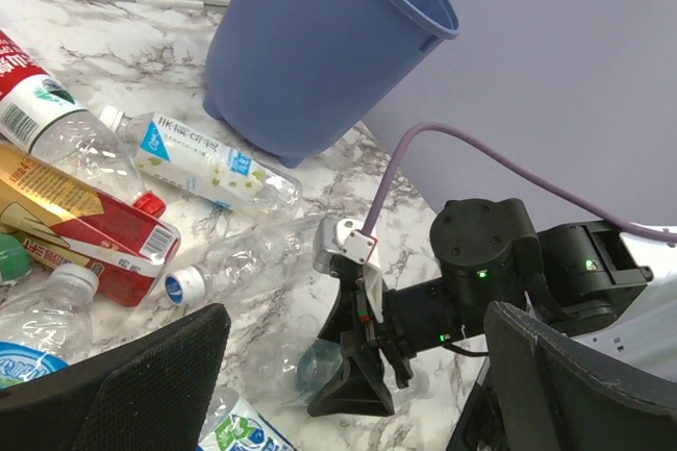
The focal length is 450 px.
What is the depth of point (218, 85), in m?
0.551
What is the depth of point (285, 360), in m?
0.464
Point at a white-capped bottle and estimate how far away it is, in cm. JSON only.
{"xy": [178, 155], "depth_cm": 44.1}
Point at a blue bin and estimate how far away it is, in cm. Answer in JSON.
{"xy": [309, 57], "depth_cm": 48.5}
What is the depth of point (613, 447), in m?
0.075
